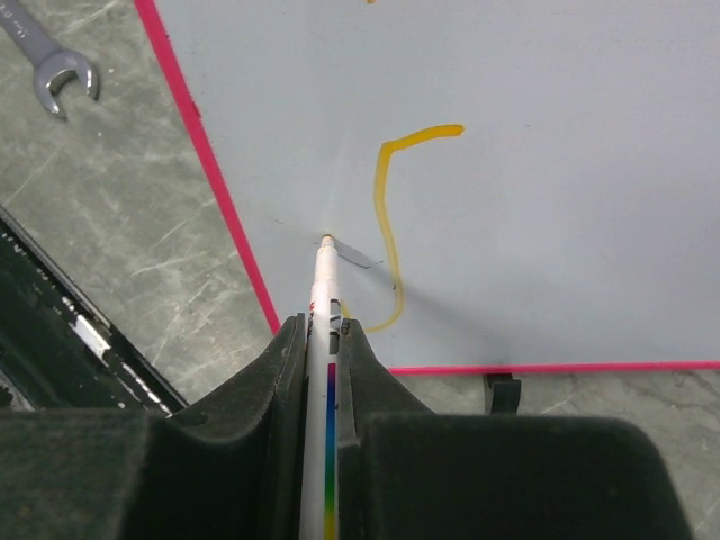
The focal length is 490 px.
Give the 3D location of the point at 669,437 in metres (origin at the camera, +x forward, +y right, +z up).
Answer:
(0.256, 0.160, -0.086)

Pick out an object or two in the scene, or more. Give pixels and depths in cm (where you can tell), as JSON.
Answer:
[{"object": "long hooked orange stroke", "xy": [385, 214], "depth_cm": 18.3}, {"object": "white marker", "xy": [320, 281]}]

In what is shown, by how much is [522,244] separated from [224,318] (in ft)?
0.591

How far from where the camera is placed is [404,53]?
14.2cm

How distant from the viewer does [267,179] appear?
170mm

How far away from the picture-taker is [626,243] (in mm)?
189

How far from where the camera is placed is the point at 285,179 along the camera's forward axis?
170 mm

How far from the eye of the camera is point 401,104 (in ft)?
0.505

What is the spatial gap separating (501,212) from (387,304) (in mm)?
67

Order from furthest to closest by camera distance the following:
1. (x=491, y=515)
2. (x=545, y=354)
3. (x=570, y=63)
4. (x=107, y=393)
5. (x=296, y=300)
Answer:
(x=107, y=393) → (x=545, y=354) → (x=296, y=300) → (x=570, y=63) → (x=491, y=515)

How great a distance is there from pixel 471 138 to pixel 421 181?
0.076 ft

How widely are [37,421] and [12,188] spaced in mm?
361

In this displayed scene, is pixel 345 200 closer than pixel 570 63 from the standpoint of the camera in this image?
No

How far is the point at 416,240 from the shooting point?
0.195 metres

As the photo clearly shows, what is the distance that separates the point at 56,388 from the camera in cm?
29.7

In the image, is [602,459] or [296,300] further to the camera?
[296,300]

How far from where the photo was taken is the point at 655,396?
259 mm

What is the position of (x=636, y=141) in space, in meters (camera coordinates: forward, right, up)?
(0.158, 0.088, 0.041)
